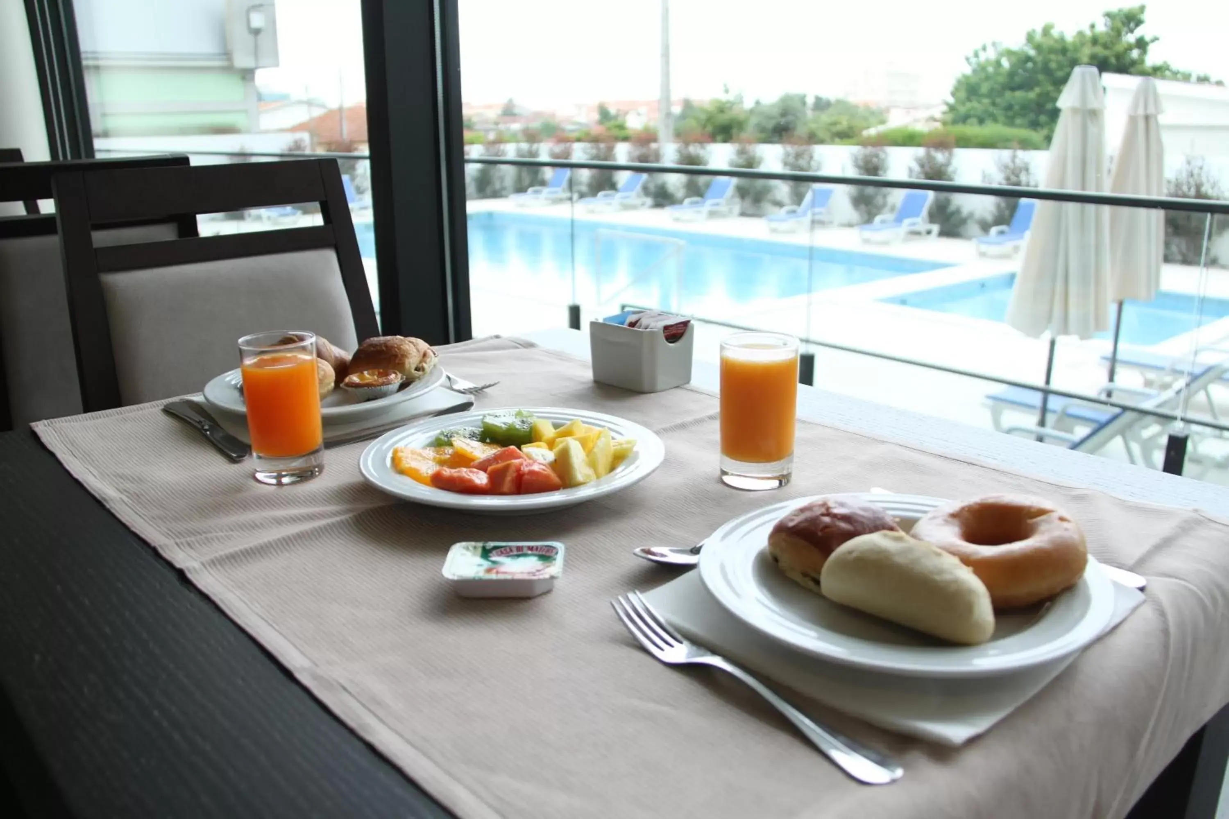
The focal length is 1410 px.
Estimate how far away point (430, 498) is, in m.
1.056
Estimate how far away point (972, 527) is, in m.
0.939
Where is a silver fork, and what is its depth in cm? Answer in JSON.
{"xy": [702, 656], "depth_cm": 83.9}
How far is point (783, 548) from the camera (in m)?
0.906
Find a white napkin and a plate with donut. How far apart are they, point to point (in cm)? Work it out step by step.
White napkin: at (858, 685), depth ≈ 80.5 cm
Plate with donut: at (913, 582), depth ≈ 81.7 cm
Offset across the image ≈ 6.7 cm
Depth offset = 81.7 - 80.5 = 1.2 cm
Distance = sqrt(offset across the image^2 + depth offset^2) = sqrt(6.7^2 + 1.2^2) = 6.8 cm
